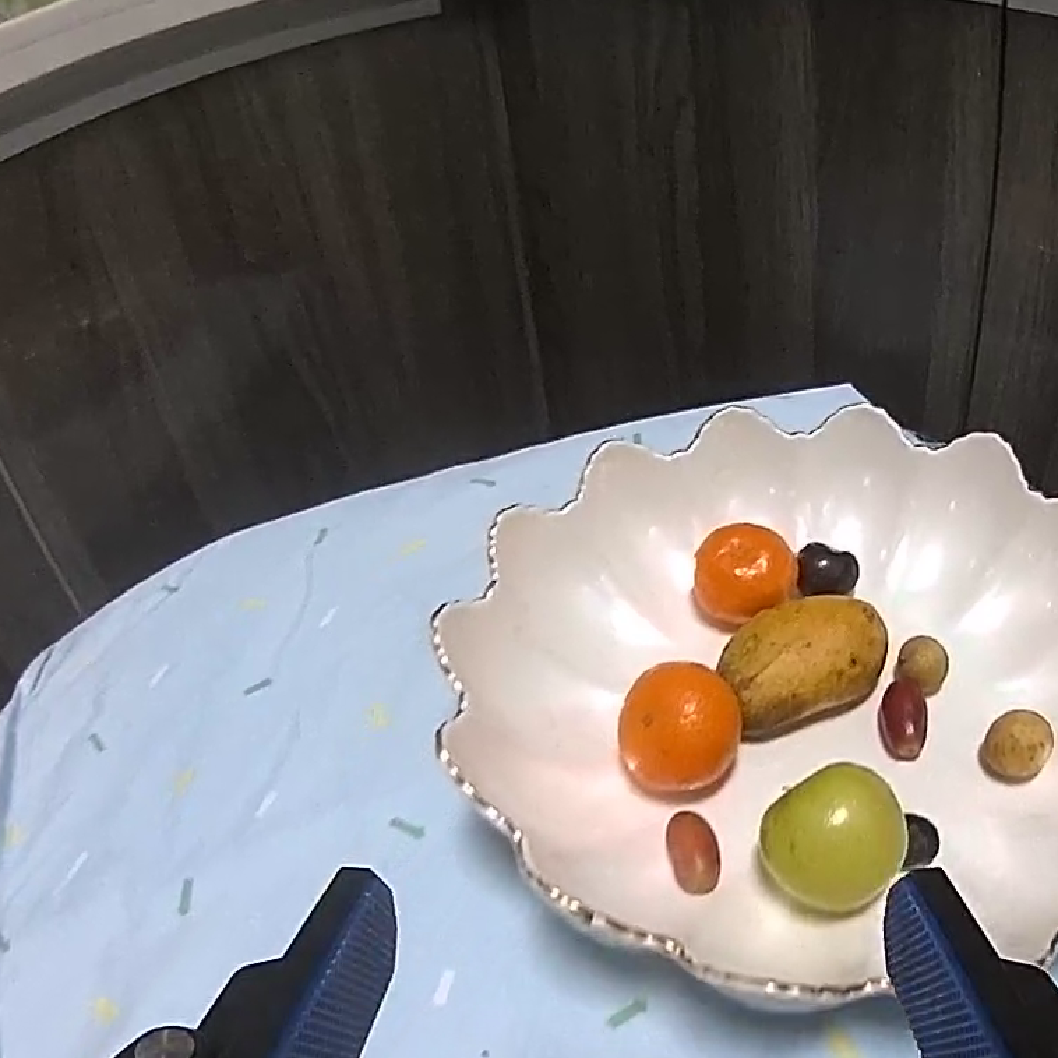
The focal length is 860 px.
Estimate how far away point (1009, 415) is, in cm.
49.3
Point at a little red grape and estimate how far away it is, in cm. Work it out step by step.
Location: (695, 849)
Opposite edges: (686, 811), (700, 895)
Size in pixels = √((700 − 686)² + (895 − 811)²) = 85 px
True size ≈ 3.0 cm
Distance = focal length × true size ÷ size in pixels = 860 × 3.0 ÷ 85 = 30.4 cm
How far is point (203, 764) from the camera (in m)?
0.35
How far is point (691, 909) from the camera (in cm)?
28.1
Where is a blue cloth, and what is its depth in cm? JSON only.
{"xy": [204, 772], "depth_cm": 34.5}
